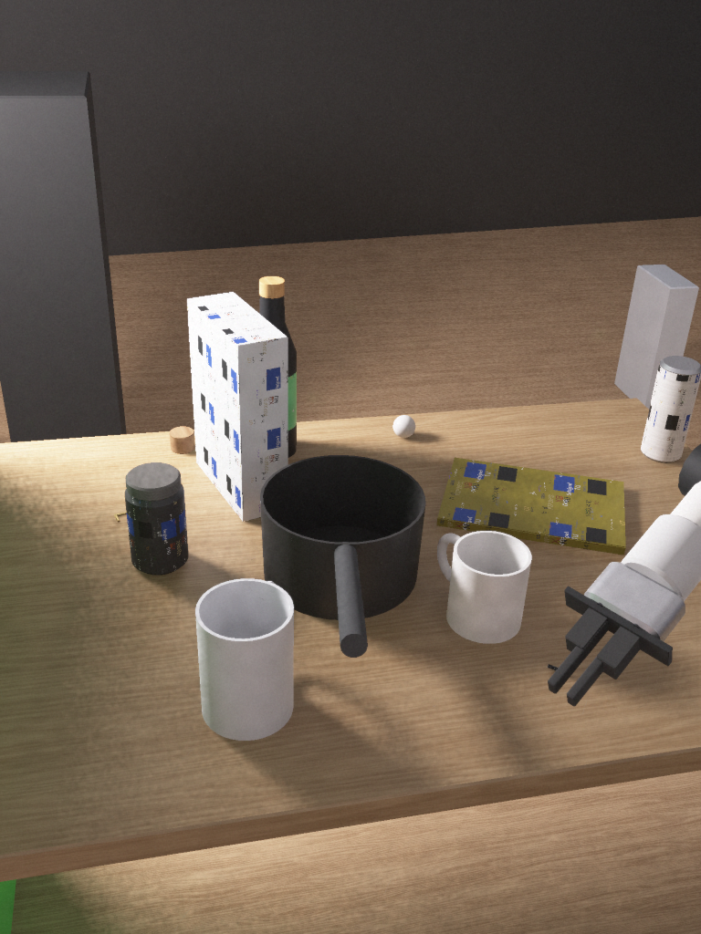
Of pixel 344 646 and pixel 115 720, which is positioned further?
pixel 115 720

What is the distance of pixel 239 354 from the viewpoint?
977 mm

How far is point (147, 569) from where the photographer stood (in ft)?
3.225

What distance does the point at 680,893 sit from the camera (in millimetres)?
1555

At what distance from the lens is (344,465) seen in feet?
3.405

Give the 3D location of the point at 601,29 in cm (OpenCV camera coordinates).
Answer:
(119.6, -208.1, 445.7)

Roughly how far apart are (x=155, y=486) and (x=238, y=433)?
128 millimetres

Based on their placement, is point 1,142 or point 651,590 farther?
point 1,142

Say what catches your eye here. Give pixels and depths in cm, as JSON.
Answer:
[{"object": "pot", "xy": [340, 515], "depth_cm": 107.0}, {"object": "jar", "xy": [156, 518], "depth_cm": 95.0}]

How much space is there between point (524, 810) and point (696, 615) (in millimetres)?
862

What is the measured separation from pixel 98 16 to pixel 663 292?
2.512 m

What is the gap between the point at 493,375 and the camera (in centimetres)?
328.8

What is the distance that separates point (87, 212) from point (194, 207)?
255.1cm

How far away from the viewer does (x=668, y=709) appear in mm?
849

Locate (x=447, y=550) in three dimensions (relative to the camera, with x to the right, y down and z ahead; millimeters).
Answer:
(109, 93, 1049)

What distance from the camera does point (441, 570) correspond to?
1.017 meters

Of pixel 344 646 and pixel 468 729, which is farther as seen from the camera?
pixel 468 729

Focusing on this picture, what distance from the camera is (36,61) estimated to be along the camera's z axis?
12.409ft
